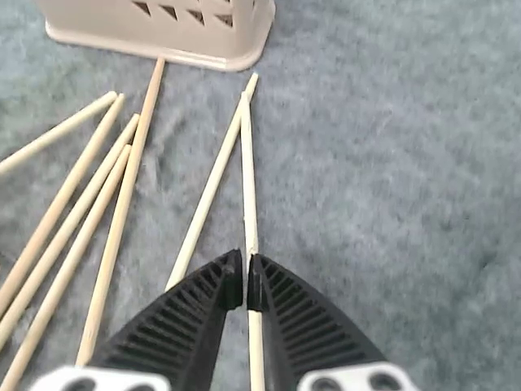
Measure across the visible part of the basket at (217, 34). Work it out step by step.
Actual span: about 14.1 cm
Edge pixels: (49, 35), (267, 35)
Span in the image = 267 - 49 = 218 px
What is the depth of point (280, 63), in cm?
22.4
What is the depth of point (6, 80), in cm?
22.4
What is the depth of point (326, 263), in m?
0.173
